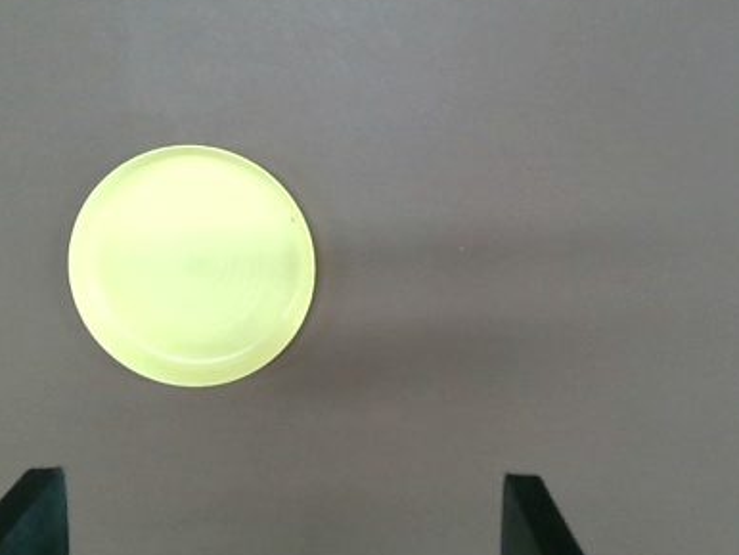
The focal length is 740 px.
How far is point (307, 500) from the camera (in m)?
0.60
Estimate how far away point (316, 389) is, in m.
0.59
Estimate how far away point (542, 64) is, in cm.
55.9
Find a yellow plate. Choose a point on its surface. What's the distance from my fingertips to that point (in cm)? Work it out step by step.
Where the fingertips would meet: at (291, 488), depth ≈ 16.4 cm
Yellow plate: at (192, 266), depth ≈ 56.9 cm
Forward = object depth - fingertip depth = 56.9 - 16.4 = 40.5 cm
Right of the fingertips ≈ -10.2 cm
Down from the fingertips ≈ -2.3 cm
Distance = sqrt(forward^2 + right^2 + down^2) = sqrt(40.5^2 + (-10.2)^2 + (-2.3)^2) = 41.8 cm
